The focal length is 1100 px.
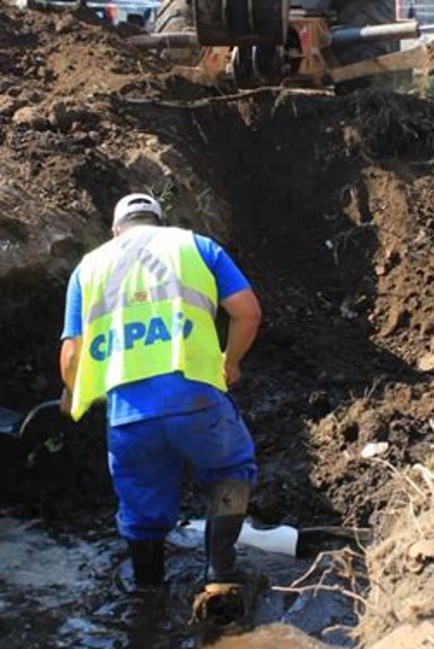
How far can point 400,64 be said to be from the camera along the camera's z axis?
24.6 feet

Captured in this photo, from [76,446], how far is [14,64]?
136 inches

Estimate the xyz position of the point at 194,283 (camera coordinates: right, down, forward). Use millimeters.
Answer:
(-90, -164, 4417)

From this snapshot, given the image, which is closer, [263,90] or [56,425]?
[56,425]

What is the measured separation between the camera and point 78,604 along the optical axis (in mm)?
4611

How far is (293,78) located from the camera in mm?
7788

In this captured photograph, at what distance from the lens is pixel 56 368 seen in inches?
225

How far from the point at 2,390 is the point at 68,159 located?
1.51 metres

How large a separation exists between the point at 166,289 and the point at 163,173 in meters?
2.48

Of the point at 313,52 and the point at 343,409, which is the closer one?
the point at 343,409

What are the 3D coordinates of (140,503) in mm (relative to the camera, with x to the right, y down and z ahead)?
(-308, 727, 4528)

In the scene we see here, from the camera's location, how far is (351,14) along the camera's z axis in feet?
28.0

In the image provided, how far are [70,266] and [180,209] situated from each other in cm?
113

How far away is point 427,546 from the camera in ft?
11.2

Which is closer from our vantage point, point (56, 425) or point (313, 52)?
point (56, 425)

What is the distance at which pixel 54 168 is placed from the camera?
6.24 meters

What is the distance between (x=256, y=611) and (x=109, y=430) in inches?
37.2

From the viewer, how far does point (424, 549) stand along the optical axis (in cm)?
339

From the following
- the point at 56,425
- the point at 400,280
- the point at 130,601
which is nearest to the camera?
the point at 130,601

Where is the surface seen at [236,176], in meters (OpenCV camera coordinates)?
(0.13, -1.05, 7.73)

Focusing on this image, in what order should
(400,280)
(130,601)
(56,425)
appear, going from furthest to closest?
1. (400,280)
2. (56,425)
3. (130,601)

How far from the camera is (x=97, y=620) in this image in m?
4.49

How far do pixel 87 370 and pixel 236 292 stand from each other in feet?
2.25
